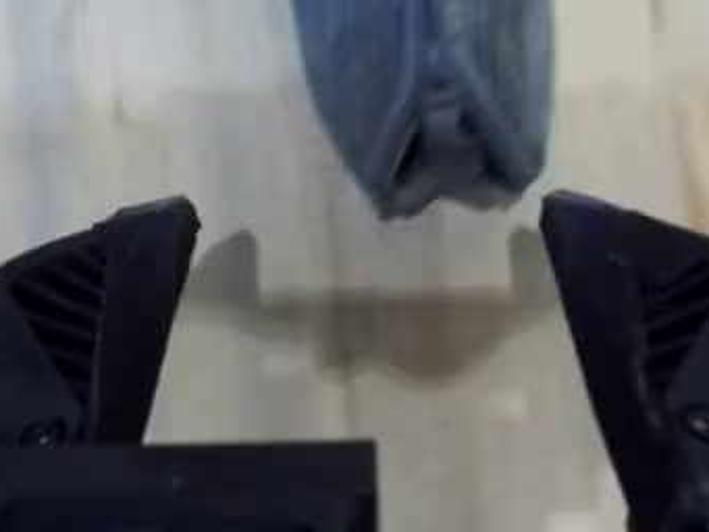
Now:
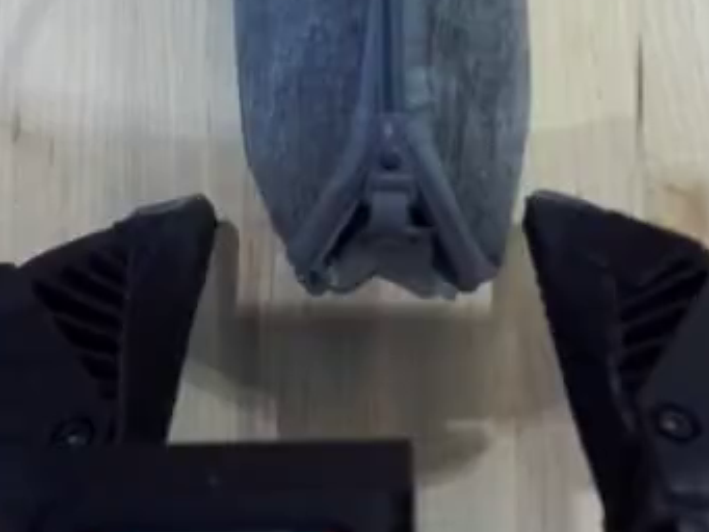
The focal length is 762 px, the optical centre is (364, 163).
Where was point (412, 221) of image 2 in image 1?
[463, 131]
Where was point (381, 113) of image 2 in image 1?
[425, 43]
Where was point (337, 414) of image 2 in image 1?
[424, 322]
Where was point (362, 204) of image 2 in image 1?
[419, 125]
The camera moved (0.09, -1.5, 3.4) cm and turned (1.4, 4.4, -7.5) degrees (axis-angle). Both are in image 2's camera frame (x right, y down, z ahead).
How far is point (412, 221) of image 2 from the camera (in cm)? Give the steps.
In image 1: (463, 131)
Lens distortion: small
Without the rotation = (463, 131) rotated by (-1.4, -4.4, 7.5) degrees = (406, 159)
Disparity in y = 159 − 221 = -62 px
Pixels from centre = 159 − 163 = -4 px
Depth = (focal length × move down − pixels from centre × move ahead) / disparity = (762 × (-1.5) − (-4) × 3.4) / (-62) = (-1143 − (-13.6)) / (-62) = -1129.4 / (-62) = 18.2 cm
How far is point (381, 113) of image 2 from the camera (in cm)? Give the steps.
In image 1: (425, 43)
Lens distortion: small
Without the rotation = (425, 43) rotated by (-1.4, -4.4, 7.5) degrees = (380, 68)
Disparity in y = 68 − 113 = -45 px
Pixels from centre = 68 − 163 = -95 px
Depth = (focal length × move down − pixels from centre × move ahead) / disparity = (762 × (-1.5) − (-95) × 3.4) / (-45) = (-1143 − (-323)) / (-45) = -820 / (-45) = 18.2 cm
